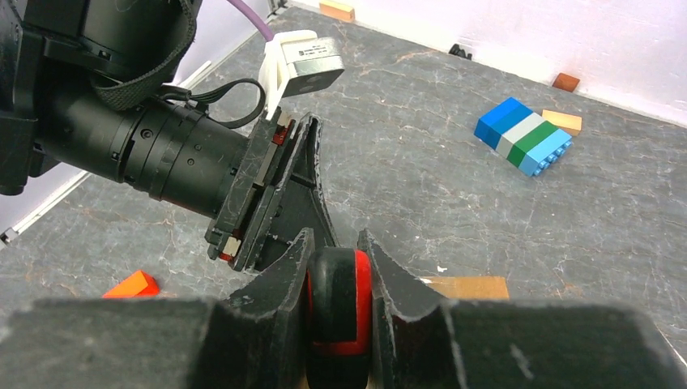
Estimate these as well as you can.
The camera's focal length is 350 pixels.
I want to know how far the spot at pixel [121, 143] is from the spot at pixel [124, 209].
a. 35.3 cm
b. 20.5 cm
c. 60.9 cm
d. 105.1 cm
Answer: a
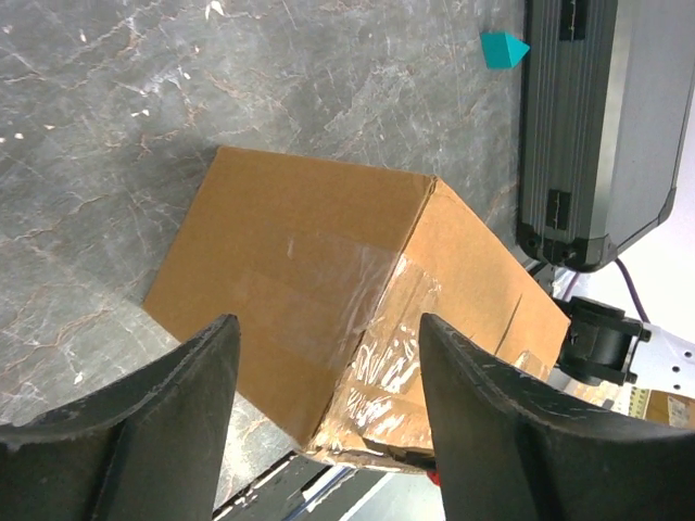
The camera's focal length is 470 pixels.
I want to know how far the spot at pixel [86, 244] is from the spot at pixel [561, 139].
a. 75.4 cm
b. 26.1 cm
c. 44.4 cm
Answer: c
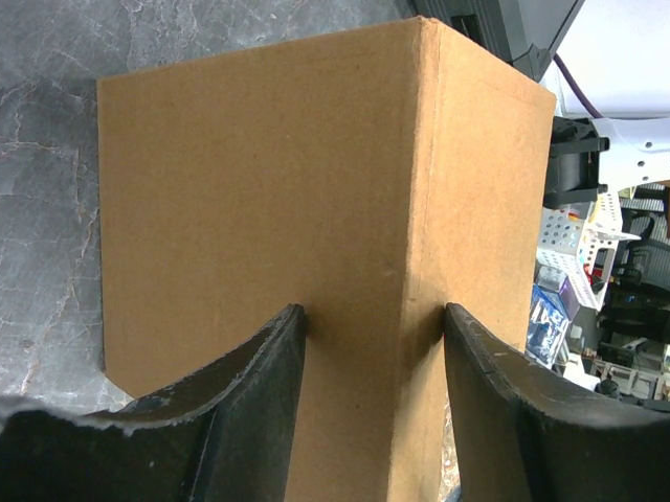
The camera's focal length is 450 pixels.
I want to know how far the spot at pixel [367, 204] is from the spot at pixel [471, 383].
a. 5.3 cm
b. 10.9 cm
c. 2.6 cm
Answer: a
